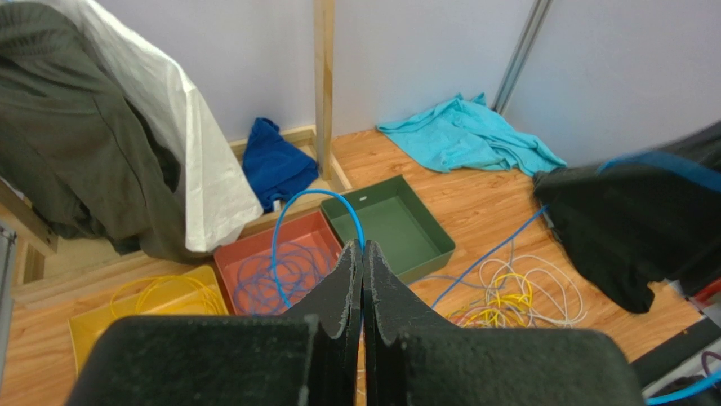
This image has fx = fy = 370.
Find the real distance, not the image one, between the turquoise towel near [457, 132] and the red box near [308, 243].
I get 18.7 in.

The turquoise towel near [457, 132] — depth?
The depth is 36.1 in.

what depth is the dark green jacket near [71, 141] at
It's roughly 16.0 in from the lens.

